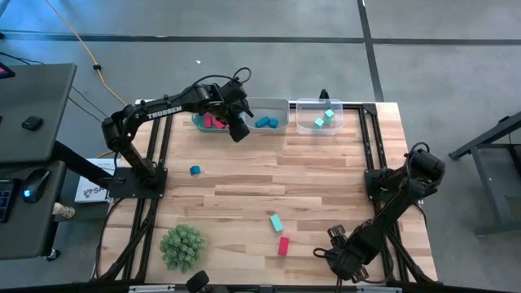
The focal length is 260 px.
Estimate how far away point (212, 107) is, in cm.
75.0
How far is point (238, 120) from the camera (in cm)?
88.4
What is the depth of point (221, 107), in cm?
80.4
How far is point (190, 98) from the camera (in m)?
0.715
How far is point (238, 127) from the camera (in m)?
0.861
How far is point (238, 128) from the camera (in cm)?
86.0
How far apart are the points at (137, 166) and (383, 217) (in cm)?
75.4
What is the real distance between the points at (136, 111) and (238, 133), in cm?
31.4
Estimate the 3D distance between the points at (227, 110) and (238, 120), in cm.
6.5
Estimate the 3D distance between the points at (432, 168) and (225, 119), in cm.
60.0
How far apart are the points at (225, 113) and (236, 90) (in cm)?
9.2
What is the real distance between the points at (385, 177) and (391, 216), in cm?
26.2
